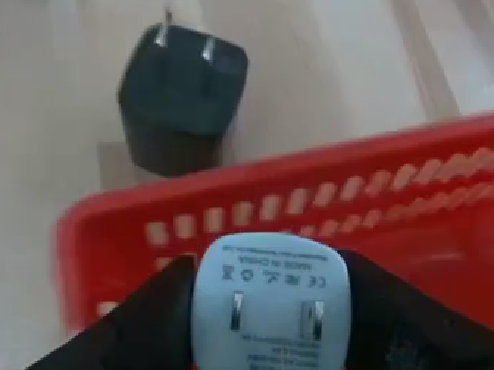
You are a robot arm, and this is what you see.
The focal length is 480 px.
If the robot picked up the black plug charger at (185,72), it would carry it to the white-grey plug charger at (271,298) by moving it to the right in the frame.
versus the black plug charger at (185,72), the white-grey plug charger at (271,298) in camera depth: closer
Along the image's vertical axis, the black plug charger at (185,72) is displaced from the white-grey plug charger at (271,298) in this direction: up.
